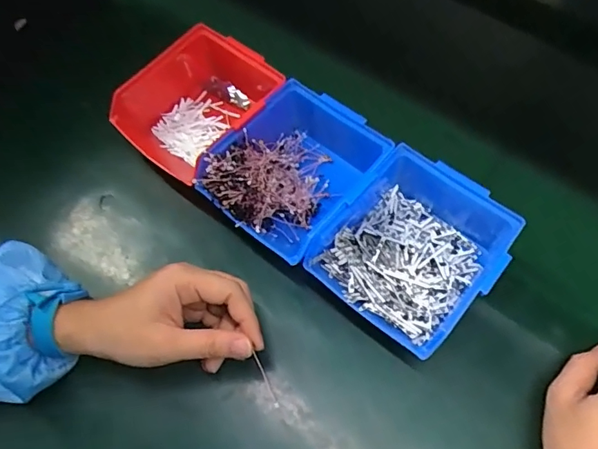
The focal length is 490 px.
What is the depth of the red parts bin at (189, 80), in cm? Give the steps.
Endpoints: (240, 42), (140, 152)
Physical size ≈ 15.3 cm
Apparent size = sqrt((240 - 140)^2 + (152 - 42)^2) = 149 px
Distance = focal length * physical size / apparent size = 490 * 15.3 / 149 = 50.3 cm
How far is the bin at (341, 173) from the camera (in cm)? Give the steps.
Endpoints: (343, 105), (237, 226)
Physical size ≈ 15.0 cm
Apparent size = sqrt((343 - 237)^2 + (226 - 105)^2) = 161 px
Distance = focal length * physical size / apparent size = 490 * 15.0 / 161 = 45.7 cm
